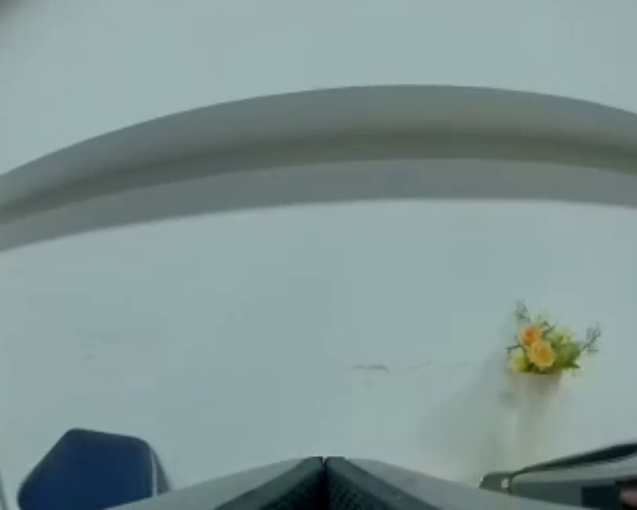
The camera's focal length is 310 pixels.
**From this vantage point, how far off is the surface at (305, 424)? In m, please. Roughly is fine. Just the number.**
0.58

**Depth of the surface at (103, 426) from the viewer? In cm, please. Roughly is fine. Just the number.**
63

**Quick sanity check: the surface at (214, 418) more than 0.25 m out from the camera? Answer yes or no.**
yes

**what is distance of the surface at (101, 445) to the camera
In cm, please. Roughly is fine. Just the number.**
60

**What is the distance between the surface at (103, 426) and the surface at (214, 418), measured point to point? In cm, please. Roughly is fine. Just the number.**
34

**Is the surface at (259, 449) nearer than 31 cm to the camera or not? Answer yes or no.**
no

